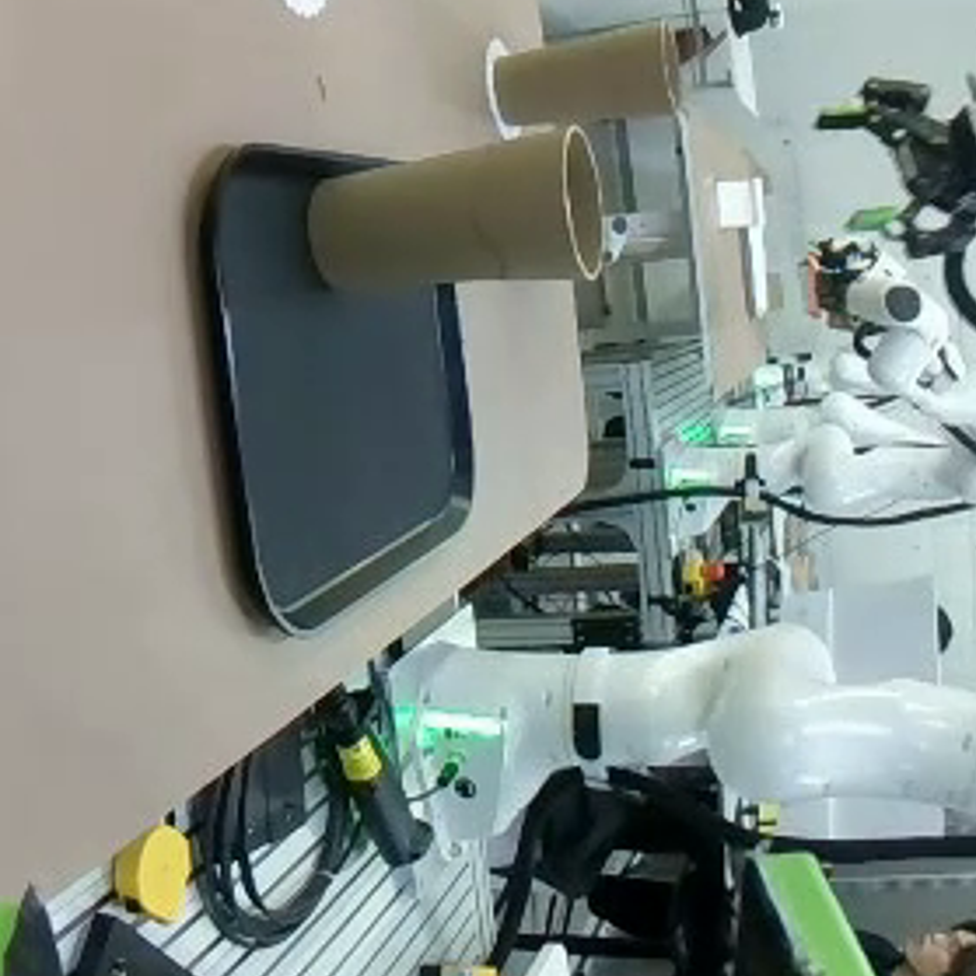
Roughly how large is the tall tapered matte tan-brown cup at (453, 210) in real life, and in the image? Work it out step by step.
Real size ≈ 16.8 cm
Endpoints: (308, 219), (598, 203)
Size in the image = sqrt((598 - 308)^2 + (219 - 203)^2) = 290 px
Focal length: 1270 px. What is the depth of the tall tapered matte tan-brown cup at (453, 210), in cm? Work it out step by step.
Distance from the camera = focal length * real size / size in the image = 1270 * 16.8 / 290 = 73.6 cm
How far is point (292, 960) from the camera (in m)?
0.956
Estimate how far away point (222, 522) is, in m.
0.627
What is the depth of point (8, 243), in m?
0.479
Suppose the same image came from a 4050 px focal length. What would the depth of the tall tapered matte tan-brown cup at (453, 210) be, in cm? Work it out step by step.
Distance from the camera = focal length * real size / size in the image = 4050 * 16.8 / 290 = 234.6 cm
